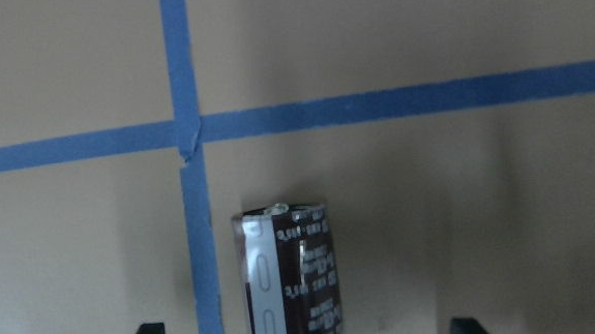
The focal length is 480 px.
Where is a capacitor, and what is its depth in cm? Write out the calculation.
Location: (286, 252)
Endpoints: (245, 301), (339, 290)
Size in pixels = sqrt((339 - 245)^2 + (301 - 290)^2) = 95 px
Physical size ≈ 2.9 cm
Depth = focal length * physical size / size in pixels = 480 * 2.9 / 95 = 14.7 cm
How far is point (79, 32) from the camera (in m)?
0.184
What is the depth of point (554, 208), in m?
0.150
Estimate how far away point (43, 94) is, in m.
0.187
